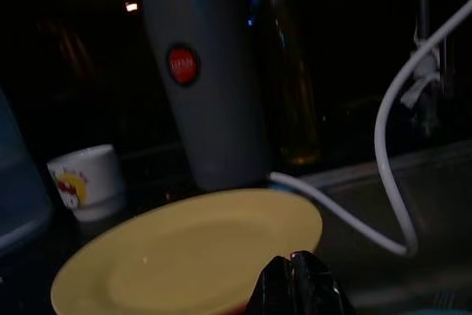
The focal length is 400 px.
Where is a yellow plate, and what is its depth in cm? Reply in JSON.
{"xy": [176, 270], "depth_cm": 32.7}
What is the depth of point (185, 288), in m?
0.296
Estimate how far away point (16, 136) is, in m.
0.520
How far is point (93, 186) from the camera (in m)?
0.506
